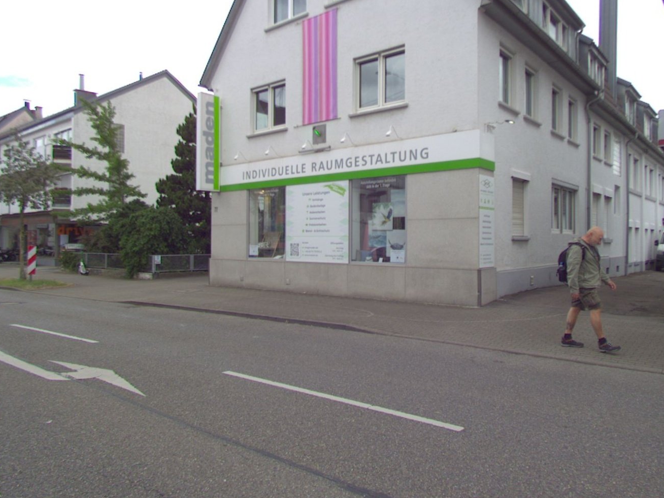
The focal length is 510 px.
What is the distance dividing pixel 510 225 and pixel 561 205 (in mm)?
4700

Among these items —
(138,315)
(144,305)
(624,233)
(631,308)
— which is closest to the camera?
(631,308)

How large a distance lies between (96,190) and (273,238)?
784 inches

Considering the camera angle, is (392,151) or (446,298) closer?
(446,298)

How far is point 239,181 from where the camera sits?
53.1 feet

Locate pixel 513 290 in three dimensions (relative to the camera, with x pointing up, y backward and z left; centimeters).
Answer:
(-99, -1232, -445)

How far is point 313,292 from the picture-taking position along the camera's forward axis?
14040mm

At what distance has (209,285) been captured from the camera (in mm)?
17115

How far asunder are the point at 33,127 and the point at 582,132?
33.6 metres

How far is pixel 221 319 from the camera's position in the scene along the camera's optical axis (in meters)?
10.9

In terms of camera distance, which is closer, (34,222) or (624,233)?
(624,233)

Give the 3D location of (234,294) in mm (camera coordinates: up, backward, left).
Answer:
(-1264, -14797, 2805)

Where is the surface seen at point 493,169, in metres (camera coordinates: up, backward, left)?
(1.75, -11.30, -3.64)

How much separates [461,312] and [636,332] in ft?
11.2

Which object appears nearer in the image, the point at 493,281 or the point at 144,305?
the point at 493,281

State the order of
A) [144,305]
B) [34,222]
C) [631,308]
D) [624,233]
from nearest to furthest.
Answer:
[631,308] → [144,305] → [624,233] → [34,222]

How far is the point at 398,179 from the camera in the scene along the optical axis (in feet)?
45.1

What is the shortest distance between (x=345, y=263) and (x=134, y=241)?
10.9 meters

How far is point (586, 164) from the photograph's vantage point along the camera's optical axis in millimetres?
17600

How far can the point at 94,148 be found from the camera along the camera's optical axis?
27483 mm

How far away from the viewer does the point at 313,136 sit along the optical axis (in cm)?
1411

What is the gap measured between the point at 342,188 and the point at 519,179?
4.65 meters

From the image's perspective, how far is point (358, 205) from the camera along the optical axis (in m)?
13.5
